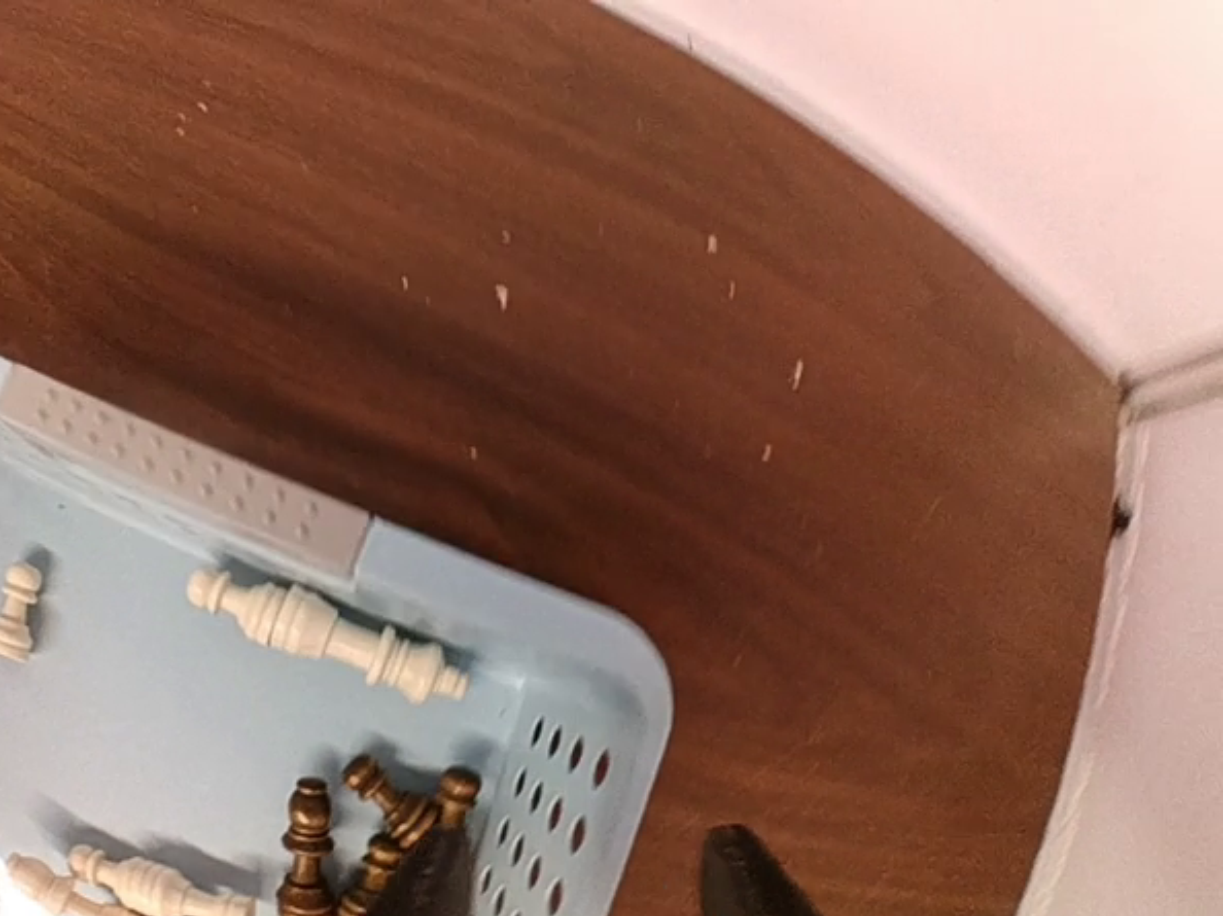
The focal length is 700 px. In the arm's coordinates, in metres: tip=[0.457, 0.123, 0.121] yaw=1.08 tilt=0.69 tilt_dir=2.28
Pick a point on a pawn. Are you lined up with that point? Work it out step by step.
Pawn: pixel (9, 639)
Spot straight below the gripper: (480, 755)
Offset right in the picture ≈ -0.145 m
Offset up in the picture ≈ 0.028 m
Picture right, in the arm's axes = (cos(yaw), sin(yaw)) = (cos(1.08), sin(1.08)) = (0.471, 0.882)
Picture up, in the arm's axes = (-sin(yaw), cos(yaw)) = (-0.882, 0.471)
Move = offset right * picture right + offset up * picture up = -0.145 * (0.471, 0.882) + 0.028 * (-0.882, 0.471) = (-0.093, -0.115) m
Goal = tip + move = (0.457, 0.123) + (-0.093, -0.115) = (0.364, 0.008) m
Distance to move = sqrt((-0.093)^2 + (-0.115)^2) = 0.148 m
Lined up (within 0.02 m)? 0.148 >= 0.02, so no
